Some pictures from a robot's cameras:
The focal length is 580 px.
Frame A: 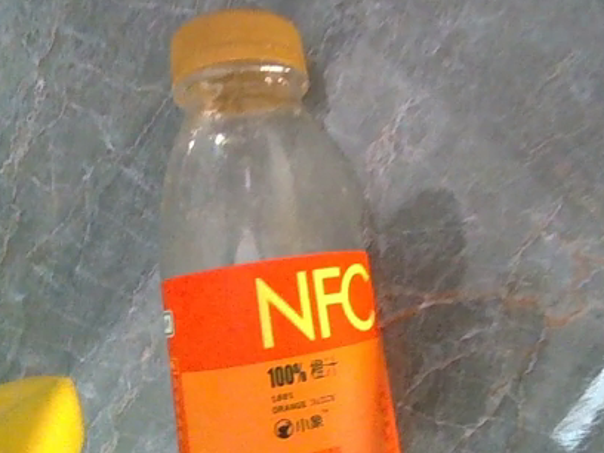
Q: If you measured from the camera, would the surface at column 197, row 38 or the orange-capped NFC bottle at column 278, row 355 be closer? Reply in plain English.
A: The closer one is the orange-capped NFC bottle at column 278, row 355.
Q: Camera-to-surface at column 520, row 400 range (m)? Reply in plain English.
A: Estimated at 0.184 m.
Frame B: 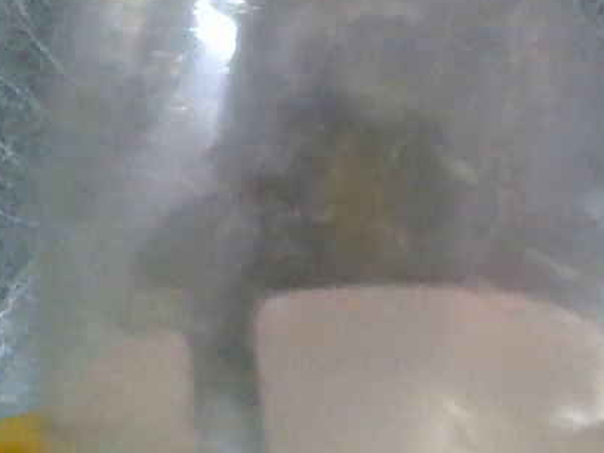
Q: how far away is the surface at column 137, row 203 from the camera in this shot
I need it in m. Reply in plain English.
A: About 0.093 m from the camera.
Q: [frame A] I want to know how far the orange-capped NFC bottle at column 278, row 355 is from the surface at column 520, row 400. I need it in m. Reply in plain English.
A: The distance is about 0.092 m.
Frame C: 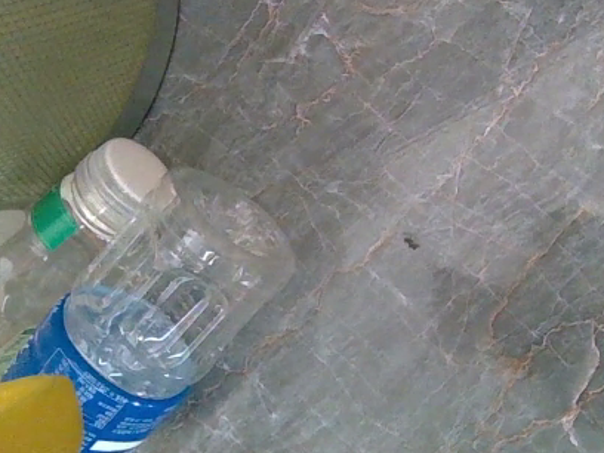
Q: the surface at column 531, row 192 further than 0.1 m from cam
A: Yes
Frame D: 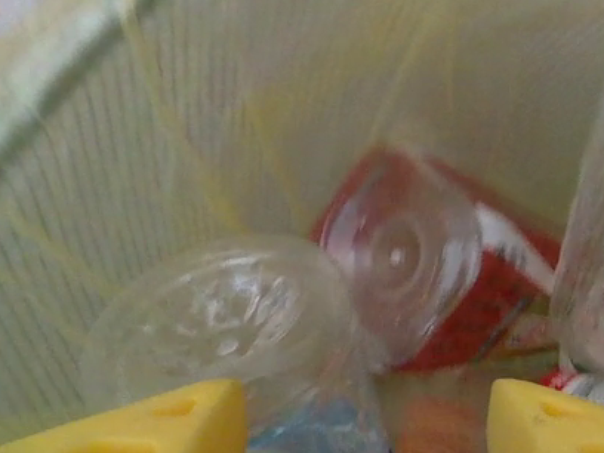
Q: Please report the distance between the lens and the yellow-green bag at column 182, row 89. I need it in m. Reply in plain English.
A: Depth: 0.140 m.
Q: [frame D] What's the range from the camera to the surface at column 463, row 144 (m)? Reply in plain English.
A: Maybe 0.199 m.
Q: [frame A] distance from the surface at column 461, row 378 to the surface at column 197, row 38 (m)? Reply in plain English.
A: Straight line: 0.133 m.
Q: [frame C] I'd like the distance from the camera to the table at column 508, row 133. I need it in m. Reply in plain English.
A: About 0.221 m.
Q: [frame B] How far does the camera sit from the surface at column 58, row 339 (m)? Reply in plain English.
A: Roughly 0.101 m.
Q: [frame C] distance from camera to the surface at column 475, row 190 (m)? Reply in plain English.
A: Maybe 0.226 m.
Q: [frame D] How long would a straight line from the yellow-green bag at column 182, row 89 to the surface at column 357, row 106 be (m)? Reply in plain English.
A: 0.057 m or so.
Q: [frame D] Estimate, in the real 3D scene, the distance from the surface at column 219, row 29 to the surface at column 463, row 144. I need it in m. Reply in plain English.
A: approx 0.101 m
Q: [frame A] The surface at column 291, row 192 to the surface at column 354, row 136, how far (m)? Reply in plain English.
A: Straight line: 0.048 m.
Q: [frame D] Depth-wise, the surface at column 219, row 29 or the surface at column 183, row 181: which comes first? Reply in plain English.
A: Closer: the surface at column 219, row 29
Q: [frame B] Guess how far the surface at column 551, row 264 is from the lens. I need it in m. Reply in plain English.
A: Roughly 0.085 m from the viewpoint.
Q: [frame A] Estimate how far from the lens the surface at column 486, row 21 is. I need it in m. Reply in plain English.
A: About 0.185 m.
